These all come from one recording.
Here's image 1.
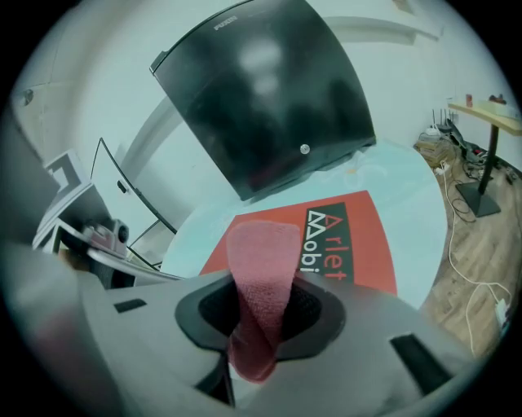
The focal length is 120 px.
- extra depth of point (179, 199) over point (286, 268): 37.7 inches
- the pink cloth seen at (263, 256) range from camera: 2.8 inches
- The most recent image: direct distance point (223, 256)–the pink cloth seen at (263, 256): 5.6 inches
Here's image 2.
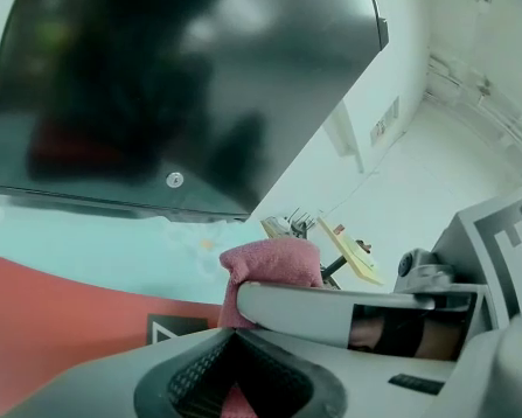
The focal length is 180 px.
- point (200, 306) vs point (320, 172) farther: Point (320, 172)
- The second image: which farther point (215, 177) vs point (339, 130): Point (339, 130)
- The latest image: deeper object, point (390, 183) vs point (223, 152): Point (390, 183)
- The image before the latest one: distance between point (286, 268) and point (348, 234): 3.2 inches
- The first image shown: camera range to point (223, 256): 7.4 inches
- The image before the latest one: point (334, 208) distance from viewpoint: 5.5 inches
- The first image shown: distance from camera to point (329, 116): 8.0 inches
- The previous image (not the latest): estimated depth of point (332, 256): 4.0 inches
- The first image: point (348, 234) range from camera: 4.2 inches
